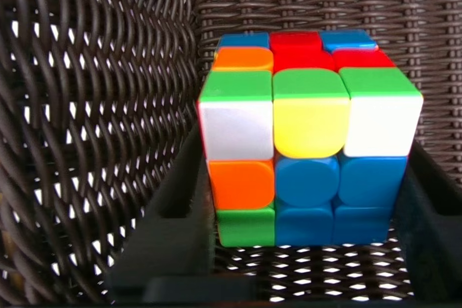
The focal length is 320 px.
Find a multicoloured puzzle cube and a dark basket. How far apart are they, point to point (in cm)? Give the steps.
Multicoloured puzzle cube: pixel (310, 102), depth ≈ 8.7 cm
Dark basket: pixel (90, 29), depth ≈ 10.9 cm
Difference in the image plane ≈ 7.8 cm
Depth difference = 10.9 - 8.7 = 2.2 cm
Total distance = √(difference in the image plane² + depth difference²) = √(7.8² + 2.2²) = 8.1 cm
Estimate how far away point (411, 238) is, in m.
0.092
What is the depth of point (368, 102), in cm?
8.7
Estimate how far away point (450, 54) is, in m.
0.160
